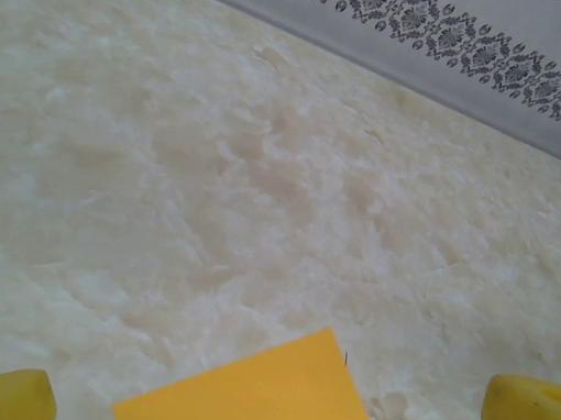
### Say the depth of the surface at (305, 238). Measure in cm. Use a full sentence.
Measured from the camera, the surface at (305, 238) is 41.2 centimeters away.

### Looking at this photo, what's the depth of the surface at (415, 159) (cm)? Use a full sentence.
The range from the camera to the surface at (415, 159) is 54.2 centimeters.

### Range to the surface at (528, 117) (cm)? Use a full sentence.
The range from the camera to the surface at (528, 117) is 70.6 centimeters.

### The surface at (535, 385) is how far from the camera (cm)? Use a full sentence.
In camera coordinates, the surface at (535, 385) has a depth of 8.3 centimeters.

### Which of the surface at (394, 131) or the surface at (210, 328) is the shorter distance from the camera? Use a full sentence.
Comparing the surface at (394, 131) with the surface at (210, 328), the nearer to the camera is the surface at (210, 328).

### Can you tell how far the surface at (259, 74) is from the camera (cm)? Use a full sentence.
The camera is separated from the surface at (259, 74) by 49.3 centimeters.

